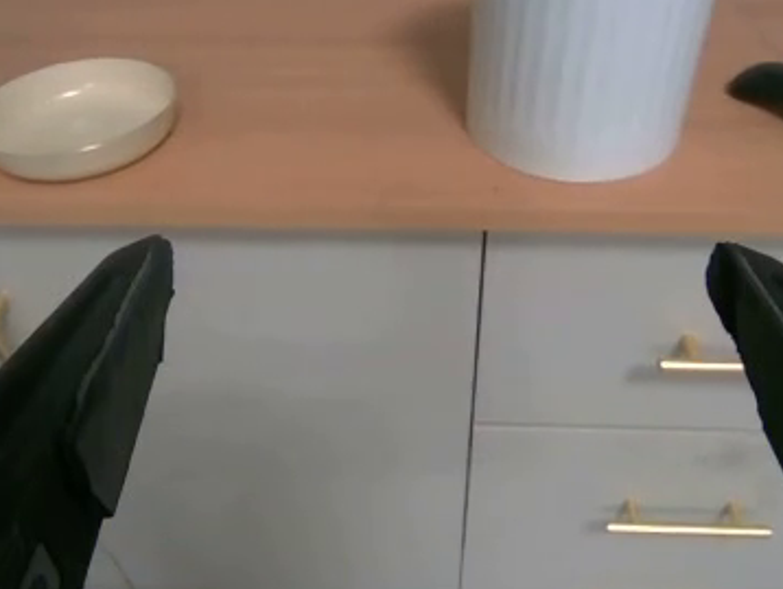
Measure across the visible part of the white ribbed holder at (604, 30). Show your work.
True size ~ 14.2 cm
Edge pixels: (472, 21), (704, 37)
Apparent size = sqrt((704 - 472)**2 + (37 - 21)**2) = 233 px
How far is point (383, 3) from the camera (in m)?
0.628
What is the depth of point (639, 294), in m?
0.518
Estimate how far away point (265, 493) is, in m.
0.775
